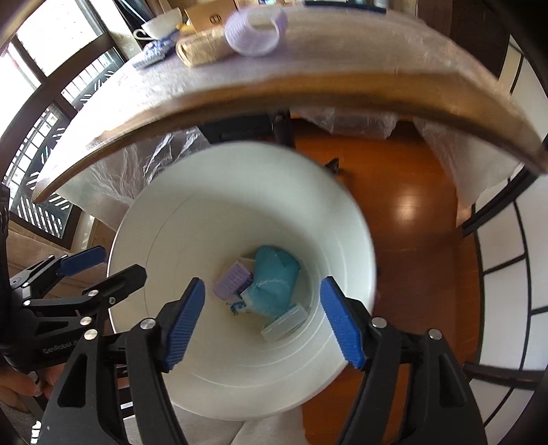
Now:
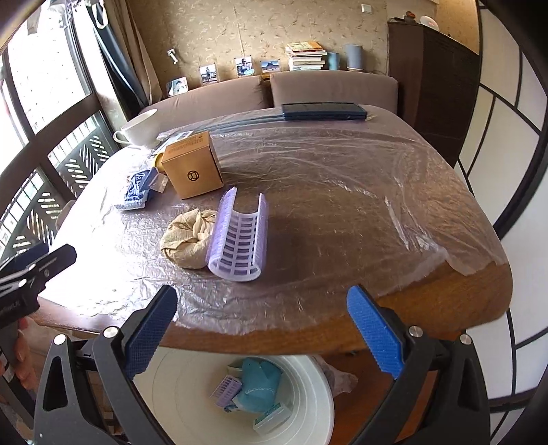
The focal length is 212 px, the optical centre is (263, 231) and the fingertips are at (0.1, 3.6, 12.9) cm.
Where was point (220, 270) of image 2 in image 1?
[241, 45]
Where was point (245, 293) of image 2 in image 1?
[266, 63]
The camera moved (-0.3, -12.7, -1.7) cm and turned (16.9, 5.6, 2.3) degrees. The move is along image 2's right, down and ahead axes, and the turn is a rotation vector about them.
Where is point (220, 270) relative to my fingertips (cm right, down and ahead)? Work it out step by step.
Same point in image 1: (241, 45)
Lens distortion: too large to triangulate
Depth ~ 15.1 cm
Right of the camera ~ -3.2 cm
Down from the camera ~ 2.9 cm
Offset = (right, down, depth) - fingertips = (-3.2, 2.9, 15.1) - (0.1, 3.6, 12.9) = (-3.3, -0.7, 2.2) cm
Between the fingers? no
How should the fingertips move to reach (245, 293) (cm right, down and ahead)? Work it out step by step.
Same point in image 1: (266, 63)
Lens distortion: too large to triangulate
Depth ~ 15.8 cm
Right of the camera ~ -1.4 cm
Down from the camera ~ 4.8 cm
Offset = (right, down, depth) - fingertips = (-1.4, 4.8, 15.8) - (0.1, 3.6, 12.9) = (-1.5, 1.2, 2.9) cm
Between the fingers? no
